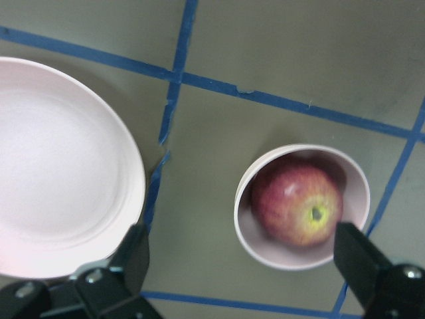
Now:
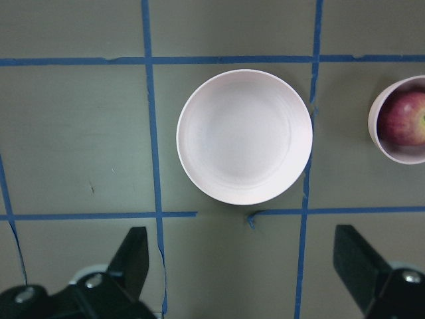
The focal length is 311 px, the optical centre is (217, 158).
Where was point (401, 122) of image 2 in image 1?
[276, 210]
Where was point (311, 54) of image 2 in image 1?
[170, 68]
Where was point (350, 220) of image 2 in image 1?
[198, 316]
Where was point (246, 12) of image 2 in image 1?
out of view
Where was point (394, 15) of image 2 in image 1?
[308, 41]
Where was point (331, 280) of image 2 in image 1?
out of view
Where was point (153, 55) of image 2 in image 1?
out of view
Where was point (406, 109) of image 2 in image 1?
[288, 193]
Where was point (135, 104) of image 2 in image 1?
out of view
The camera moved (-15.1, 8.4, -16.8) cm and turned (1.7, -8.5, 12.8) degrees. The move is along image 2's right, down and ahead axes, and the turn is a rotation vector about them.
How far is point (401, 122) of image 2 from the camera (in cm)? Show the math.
In image 1: (276, 210)
Lens distortion: small
Without the rotation = (276, 210) rotated by (-1.7, 8.5, -12.8) degrees = (337, 202)
Disparity in y = 202 - 122 = 80 px
Pixels from centre = 202 - 158 = 44 px
Depth = (focal length × move down - pixels from centre × move ahead) / disparity = (311 × 8.4 - 44 × (-16.8)) / 80 = (2612.4 - (-739.2)) / 80 = 3351.6 / 80 = 41.9 cm
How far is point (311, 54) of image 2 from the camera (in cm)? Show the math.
In image 1: (170, 68)
Lens distortion: small
Without the rotation = (170, 68) rotated by (-1.7, 8.5, -12.8) degrees = (199, 86)
Disparity in x = 199 - 311 = -112 px
Pixels from centre = 199 - 217 = -18 px
Depth = (focal length × move right - pixels from centre × move ahead) / disparity = (311 × (-15.1) - (-18) × (-16.8)) / (-112) = (-4696.1 - 302.4) / (-112) = -4998.5 / (-112) = 44.6 cm
